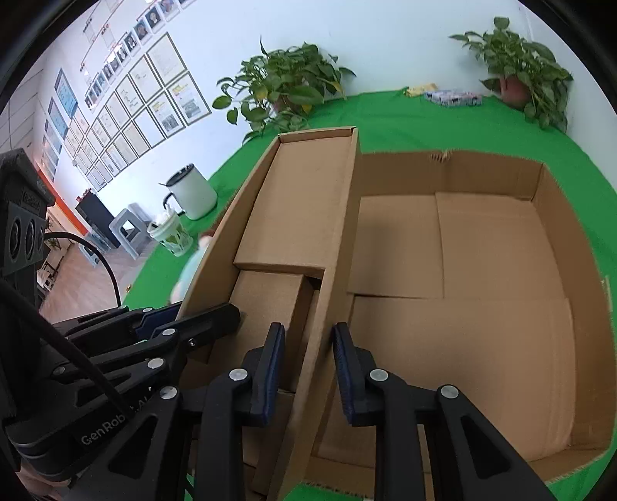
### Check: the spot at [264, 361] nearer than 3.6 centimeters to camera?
Nope

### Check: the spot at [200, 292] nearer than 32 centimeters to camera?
Yep

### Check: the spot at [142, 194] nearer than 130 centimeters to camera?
Nope

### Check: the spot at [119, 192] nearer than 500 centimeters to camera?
Yep

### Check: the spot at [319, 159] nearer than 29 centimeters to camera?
Yep

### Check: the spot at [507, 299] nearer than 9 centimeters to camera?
Nope

